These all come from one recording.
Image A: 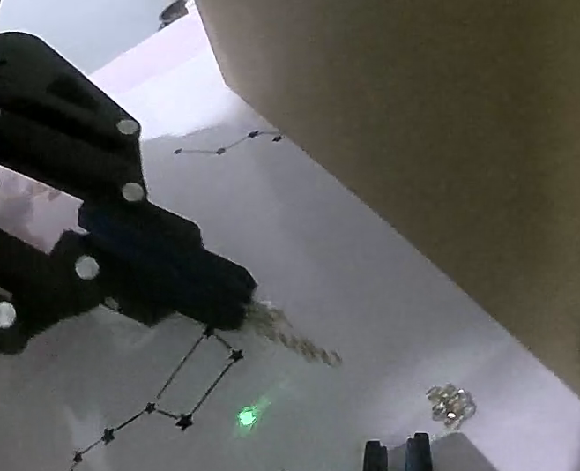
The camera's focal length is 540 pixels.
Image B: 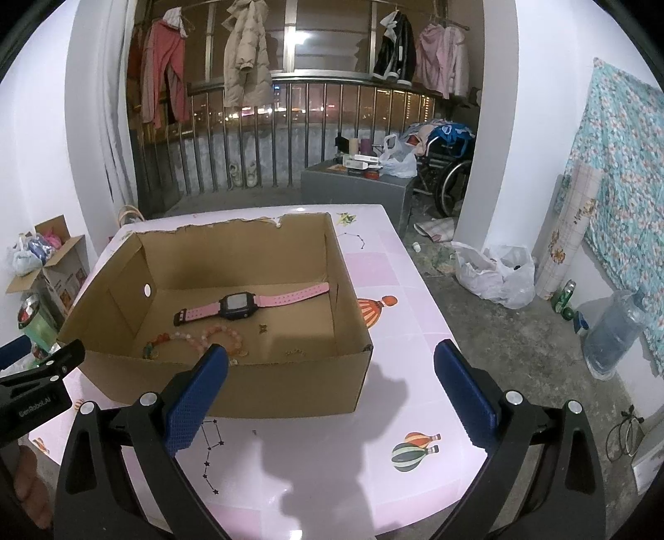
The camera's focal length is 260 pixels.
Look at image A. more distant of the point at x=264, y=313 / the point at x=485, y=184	The point at x=264, y=313.
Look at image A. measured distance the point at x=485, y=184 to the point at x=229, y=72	18.6 cm.
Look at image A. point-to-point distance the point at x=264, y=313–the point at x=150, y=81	24.1 cm.
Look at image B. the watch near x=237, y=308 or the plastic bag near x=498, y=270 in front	The watch.
